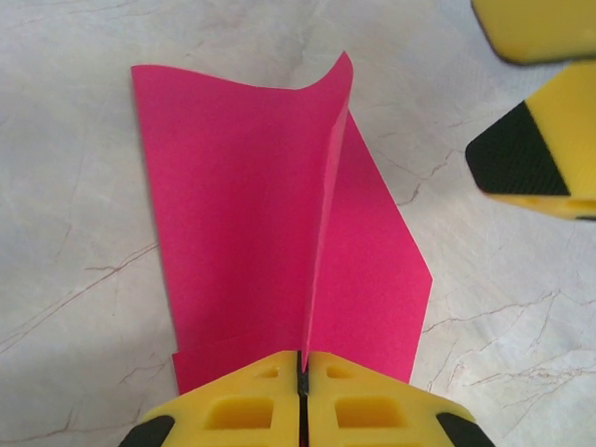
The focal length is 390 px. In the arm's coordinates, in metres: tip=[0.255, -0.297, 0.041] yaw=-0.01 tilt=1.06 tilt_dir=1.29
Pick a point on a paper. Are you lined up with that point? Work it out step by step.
Paper: pixel (288, 251)
Where the gripper would land, going straight down: (265, 388)
Gap right in the image: about 0.005 m
Gap up in the image: about 0.043 m
Image right, in the arm's axes = (cos(yaw), sin(yaw)) = (cos(-0.01), sin(-0.01)) = (1.000, -0.010)
Image up, in the arm's axes = (-sin(yaw), cos(yaw)) = (0.010, 1.000)
Move = gap right * image right + gap up * image up = 0.005 * (1.000, -0.010) + 0.043 * (0.010, 1.000) = (0.005, 0.043) m
Target = tip + move = (0.255, -0.297) + (0.005, 0.043) = (0.260, -0.254) m
Distance to move = sqrt(0.005^2 + 0.043^2) = 0.043 m
Lined up (within 0.02 m)? 0.043 >= 0.02, so no
